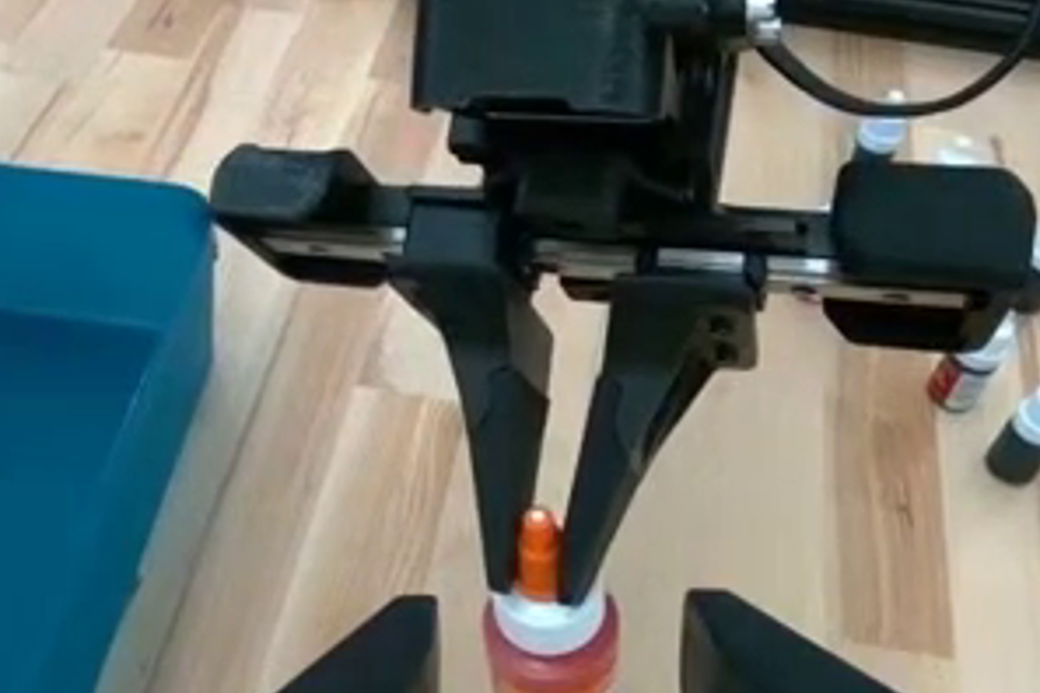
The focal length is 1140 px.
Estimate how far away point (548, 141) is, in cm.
25.3
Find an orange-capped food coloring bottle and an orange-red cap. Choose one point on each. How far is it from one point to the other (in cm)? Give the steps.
Orange-capped food coloring bottle: at (548, 638), depth ≈ 26.8 cm
Orange-red cap: at (541, 530), depth ≈ 25.8 cm
Gap in the image plane ≈ 2.6 cm
Depth gap = 26.8 − 25.8 = 1.0 cm
Straight-line distance = √(gap in the image plane² + depth gap²) = √(2.6² + 1.0²) = 2.8 cm
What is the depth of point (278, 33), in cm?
57.4
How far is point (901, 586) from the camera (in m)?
0.390
